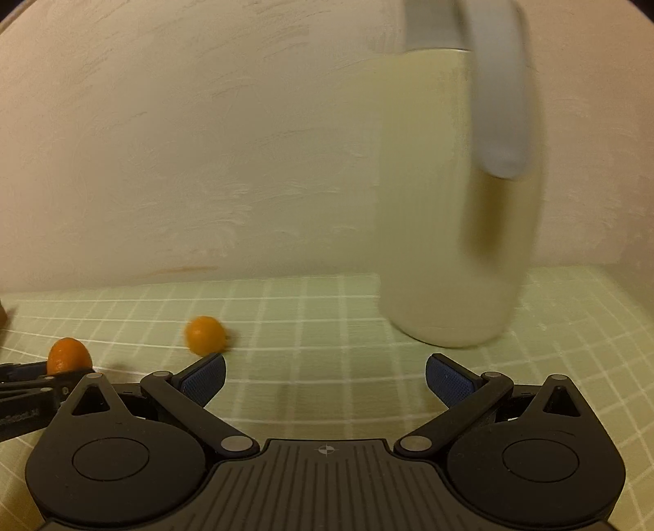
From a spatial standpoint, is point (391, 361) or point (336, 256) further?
point (336, 256)

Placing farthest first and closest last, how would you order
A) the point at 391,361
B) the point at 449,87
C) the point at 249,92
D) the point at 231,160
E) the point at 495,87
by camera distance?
the point at 231,160
the point at 249,92
the point at 391,361
the point at 449,87
the point at 495,87

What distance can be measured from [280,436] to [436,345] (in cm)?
13.9

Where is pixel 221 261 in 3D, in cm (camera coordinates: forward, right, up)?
(34.8, -12.4, 2.6)

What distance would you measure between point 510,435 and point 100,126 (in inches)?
16.86

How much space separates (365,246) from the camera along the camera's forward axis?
1.111ft

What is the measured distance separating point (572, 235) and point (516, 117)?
13.58 inches

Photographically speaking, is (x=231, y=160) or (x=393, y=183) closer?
(x=393, y=183)

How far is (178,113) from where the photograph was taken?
0.258 meters

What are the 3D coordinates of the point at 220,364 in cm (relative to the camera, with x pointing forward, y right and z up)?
(12.1, -4.5, -3.4)

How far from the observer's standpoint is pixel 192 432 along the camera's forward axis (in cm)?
6.1

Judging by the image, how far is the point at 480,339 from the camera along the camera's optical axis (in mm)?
220

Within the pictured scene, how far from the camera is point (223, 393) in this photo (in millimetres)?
203

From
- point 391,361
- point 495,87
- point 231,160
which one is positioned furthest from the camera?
point 231,160

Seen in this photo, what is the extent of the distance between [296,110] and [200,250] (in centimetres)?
19.3

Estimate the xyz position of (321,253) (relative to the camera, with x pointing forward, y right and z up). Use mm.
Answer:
(344, -5, 33)

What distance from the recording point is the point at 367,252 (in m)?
0.342

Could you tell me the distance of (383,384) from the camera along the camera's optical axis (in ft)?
0.672

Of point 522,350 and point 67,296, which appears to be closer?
point 522,350

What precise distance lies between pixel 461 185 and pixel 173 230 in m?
0.309

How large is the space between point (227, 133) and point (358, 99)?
135 mm

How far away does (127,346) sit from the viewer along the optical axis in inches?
9.61

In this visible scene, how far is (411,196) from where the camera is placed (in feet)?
0.623
